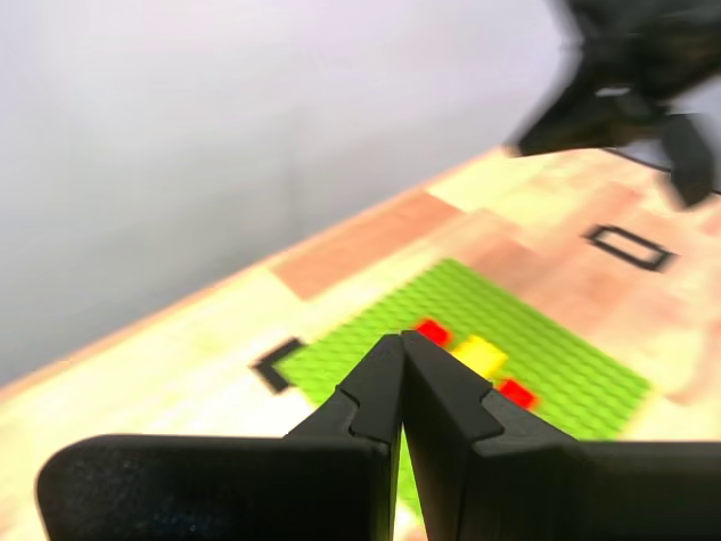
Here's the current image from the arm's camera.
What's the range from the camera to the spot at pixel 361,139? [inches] 49.7
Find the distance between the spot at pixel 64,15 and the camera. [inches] 27.6
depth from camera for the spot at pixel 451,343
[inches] 17.7
